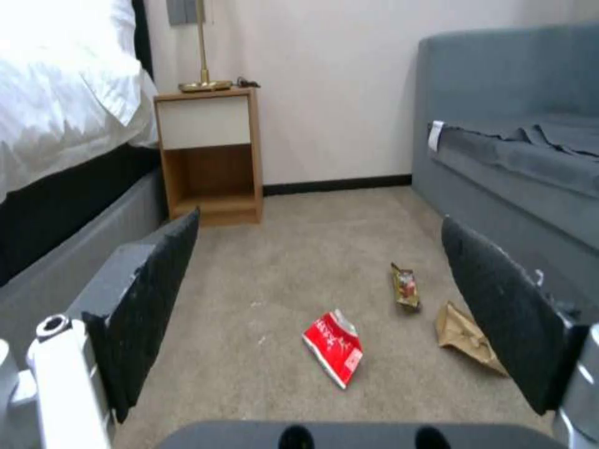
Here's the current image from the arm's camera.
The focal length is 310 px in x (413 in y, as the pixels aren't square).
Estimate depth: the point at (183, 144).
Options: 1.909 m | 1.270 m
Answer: 1.270 m
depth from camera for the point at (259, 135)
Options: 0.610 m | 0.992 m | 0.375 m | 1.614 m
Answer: 1.614 m
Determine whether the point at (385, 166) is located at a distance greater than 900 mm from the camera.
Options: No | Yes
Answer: Yes
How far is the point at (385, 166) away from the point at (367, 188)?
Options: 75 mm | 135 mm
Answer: 135 mm
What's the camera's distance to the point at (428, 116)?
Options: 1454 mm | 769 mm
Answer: 1454 mm
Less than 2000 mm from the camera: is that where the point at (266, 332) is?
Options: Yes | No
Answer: Yes
